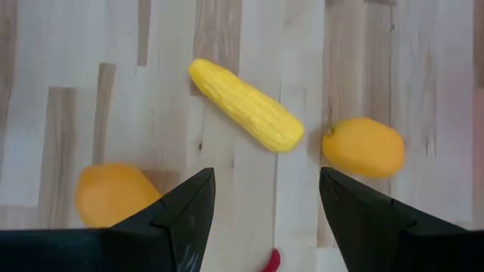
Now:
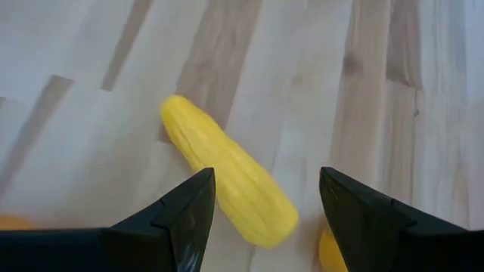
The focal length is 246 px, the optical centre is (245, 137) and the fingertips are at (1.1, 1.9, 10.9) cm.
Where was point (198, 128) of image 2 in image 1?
[222, 81]
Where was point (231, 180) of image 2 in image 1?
[253, 112]
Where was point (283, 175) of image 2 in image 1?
[289, 100]
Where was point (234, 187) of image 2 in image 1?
[256, 116]
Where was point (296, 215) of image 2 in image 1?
[302, 128]
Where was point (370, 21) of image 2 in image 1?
out of view
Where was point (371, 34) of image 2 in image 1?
out of view
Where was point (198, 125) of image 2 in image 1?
[221, 78]
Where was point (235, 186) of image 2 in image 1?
[257, 115]
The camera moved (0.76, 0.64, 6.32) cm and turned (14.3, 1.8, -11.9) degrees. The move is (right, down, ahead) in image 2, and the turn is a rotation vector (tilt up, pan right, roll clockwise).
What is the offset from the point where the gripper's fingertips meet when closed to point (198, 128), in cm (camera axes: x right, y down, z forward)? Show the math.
Same point in image 1: (222, 81)
Lens distortion: small
Without the rotation = (222, 81) rotated by (-14.3, -1.8, 11.9) degrees = (220, 139)
Parallax in x = 220 - 198 = 22 px
Pixels from centre = 220 - 245 = -25 px
Depth = (focal length * move right - pixels from centre * move ahead) / parallax = (246 * 0.76 - (-25) * 6.32) / 22 = (186.96 - (-158)) / 22 = 344.96 / 22 = 15.7 cm
Right of the camera = (x - centre x) * depth / focal length = (198 - 245) * 15.7 / 246 = -3.0 cm
Down from the camera = (y - centre y) * depth / focal length = (128 - 137) * 15.7 / 246 = -0.6 cm
Offset = (right, down, depth) - fingertips = (-3.0, -0.6, 15.7) - (1.1, 1.9, 10.9) = (-4.1, -2.5, 4.8) cm
Between the fingers? no
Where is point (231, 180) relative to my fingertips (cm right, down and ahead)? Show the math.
Same point in image 1: (253, 112)
Lens distortion: small
Without the rotation = (253, 112) rotated by (-14.3, -1.8, 11.9) degrees = (244, 175)
Parallax in x = 244 - 231 = 13 px
Pixels from centre = 244 - 245 = -1 px
Depth = (focal length * move right - pixels from centre * move ahead) / parallax = (246 * 0.76 - (-1) * 6.32) / 13 = (186.96 - (-6.32)) / 13 = 193.28 / 13 = 14.9 cm
Right of the camera = (x - centre x) * depth / focal length = (231 - 245) * 14.9 / 246 = -0.8 cm
Down from the camera = (y - centre y) * depth / focal length = (180 - 137) * 14.9 / 246 = 2.6 cm
Offset = (right, down, depth) - fingertips = (-0.8, 2.6, 14.9) - (1.1, 1.9, 10.9) = (-1.9, 0.7, 4.0) cm
Between the fingers? no
